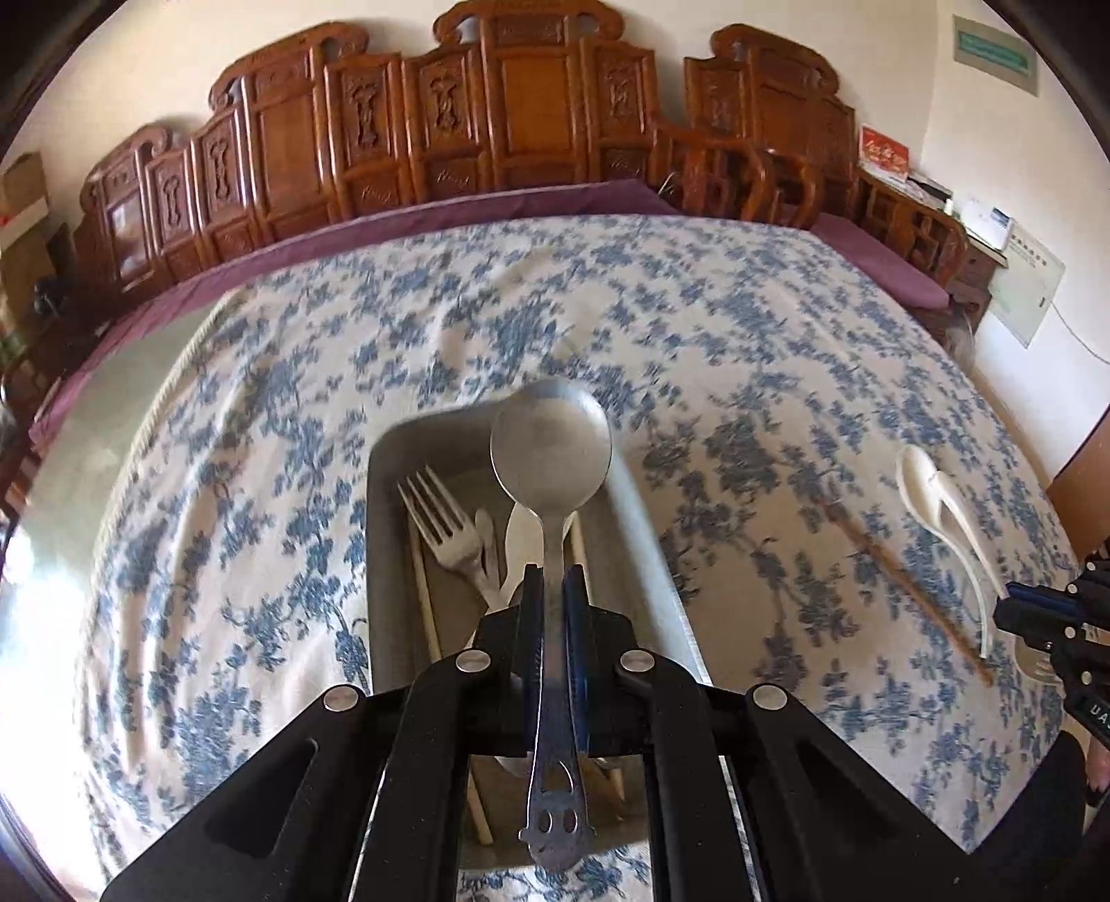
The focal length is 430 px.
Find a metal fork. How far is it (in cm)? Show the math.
Position in the image: (452, 537)
Edges: (434, 554), (476, 528)
Span in pixels = sqrt((476 - 434)^2 + (554 - 528)^2) = 49 px
Physical span ≈ 2.7 cm
Depth = focal length * physical span / span in pixels = 430 * 2.7 / 49 = 23.7 cm
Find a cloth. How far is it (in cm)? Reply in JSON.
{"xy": [757, 377], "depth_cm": 31.8}
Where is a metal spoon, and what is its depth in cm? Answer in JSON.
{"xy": [549, 436], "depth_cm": 15.5}
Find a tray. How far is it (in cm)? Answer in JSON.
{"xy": [630, 577], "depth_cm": 21.7}
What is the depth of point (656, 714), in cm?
6.5
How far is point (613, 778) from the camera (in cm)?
15.6
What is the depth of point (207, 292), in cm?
77.0
